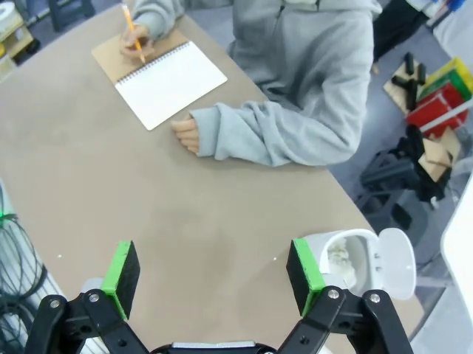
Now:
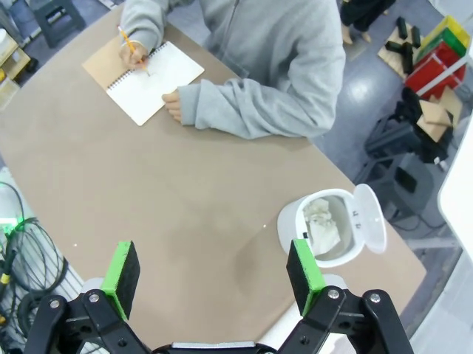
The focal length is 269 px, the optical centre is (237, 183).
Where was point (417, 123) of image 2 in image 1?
[419, 161]
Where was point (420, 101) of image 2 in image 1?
[424, 139]
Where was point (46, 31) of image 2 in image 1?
[54, 13]
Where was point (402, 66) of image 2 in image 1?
[405, 101]
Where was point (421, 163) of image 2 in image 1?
[418, 201]
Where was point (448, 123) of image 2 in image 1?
[447, 164]
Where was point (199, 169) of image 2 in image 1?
[211, 189]
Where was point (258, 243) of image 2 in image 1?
[266, 277]
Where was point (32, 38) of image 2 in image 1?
[38, 18]
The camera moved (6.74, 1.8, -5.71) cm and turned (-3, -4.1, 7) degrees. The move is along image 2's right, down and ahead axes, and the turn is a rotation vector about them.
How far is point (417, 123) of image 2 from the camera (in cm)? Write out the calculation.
Same point in image 1: (419, 161)
Lens distortion: too large to triangulate
Depth by eye ~ 115.5 cm
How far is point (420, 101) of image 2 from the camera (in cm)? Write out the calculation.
Same point in image 1: (424, 139)
Lens distortion: too large to triangulate
Depth by eye ~ 117.0 cm
